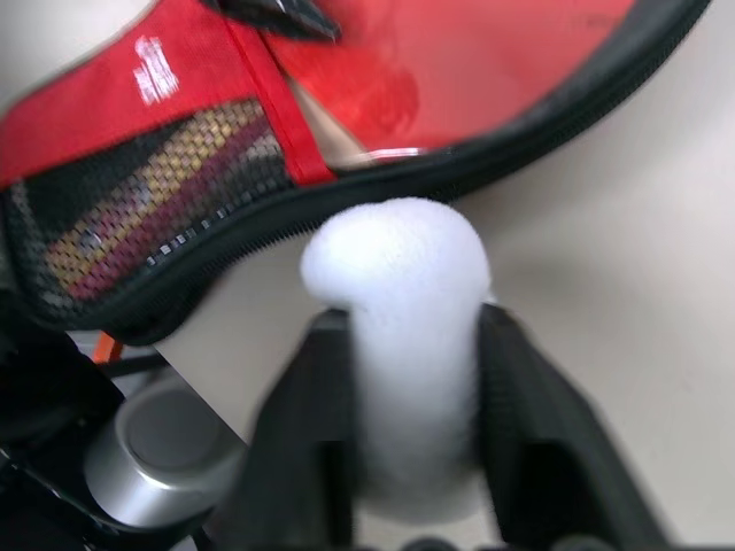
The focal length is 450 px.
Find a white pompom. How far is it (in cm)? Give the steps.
Pixel: (402, 263)
Edge pixels: (376, 205), (461, 495)
Span in pixels = √((461 - 376)² + (495 - 205)²) = 302 px
True span ≈ 5.1 cm
Distance = focal length × true span / span in pixels = 450 × 5.1 / 302 = 7.6 cm
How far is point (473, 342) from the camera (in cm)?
7.5
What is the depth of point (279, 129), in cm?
13.6
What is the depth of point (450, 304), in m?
0.073
